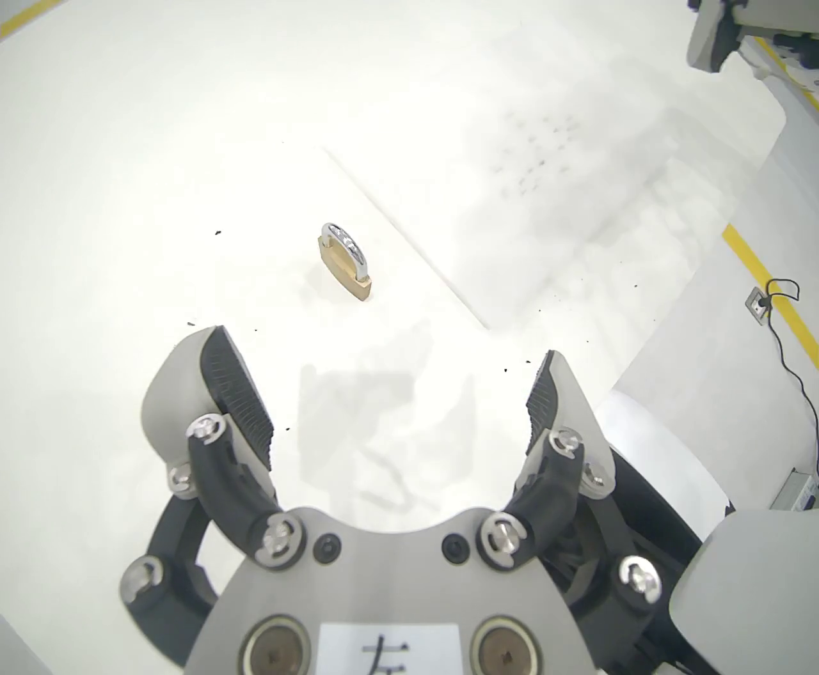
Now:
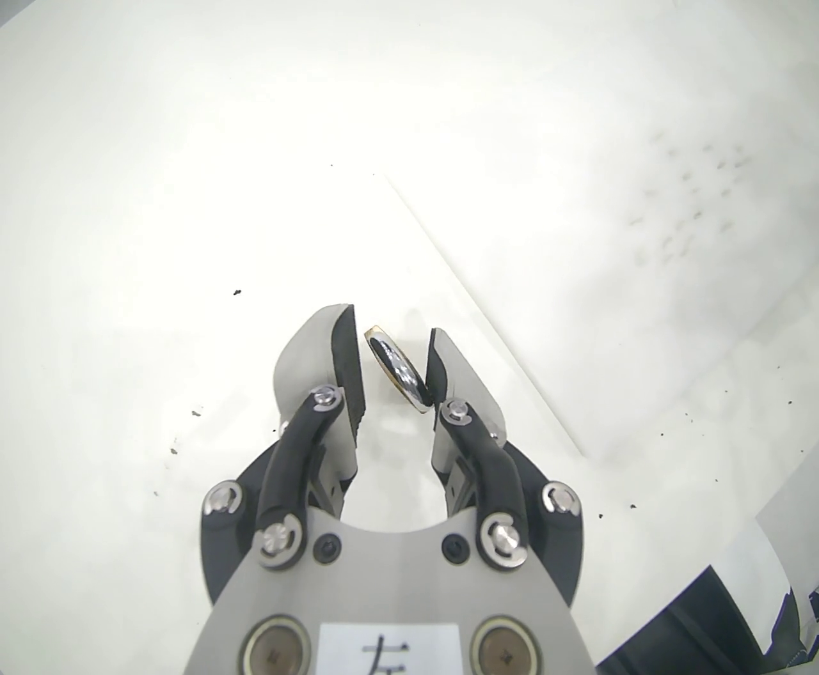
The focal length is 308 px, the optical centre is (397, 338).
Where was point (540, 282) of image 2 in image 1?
[439, 212]
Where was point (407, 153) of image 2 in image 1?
[336, 132]
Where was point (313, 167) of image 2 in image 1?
[268, 143]
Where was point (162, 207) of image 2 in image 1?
[150, 175]
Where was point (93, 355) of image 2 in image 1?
[96, 290]
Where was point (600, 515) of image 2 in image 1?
[505, 369]
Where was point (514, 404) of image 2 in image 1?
[431, 295]
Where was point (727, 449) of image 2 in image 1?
[591, 318]
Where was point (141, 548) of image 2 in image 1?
[143, 444]
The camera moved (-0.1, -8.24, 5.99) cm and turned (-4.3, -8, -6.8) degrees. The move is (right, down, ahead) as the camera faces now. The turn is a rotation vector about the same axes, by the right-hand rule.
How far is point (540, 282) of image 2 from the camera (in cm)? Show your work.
In image 1: (439, 212)
Lens distortion: small
With the camera's turn undone = (439, 212) rotated by (4.3, 8, 6.8) degrees = (503, 188)
Parallax in y = 188 - 282 = -94 px
Pixels from centre = 188 - 338 = -150 px
Depth = (focal length × move down - pixels from centre × move ahead) / parallax = (308 × (-8.24) - (-150) × 5.99) / (-94) = (-2537.92 - (-898.5)) / (-94) = -1639.42 / (-94) = 17.4 cm
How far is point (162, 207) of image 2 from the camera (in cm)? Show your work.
In image 1: (150, 175)
Lens distortion: too large to triangulate
Estimated depth ≈ 17.0 cm
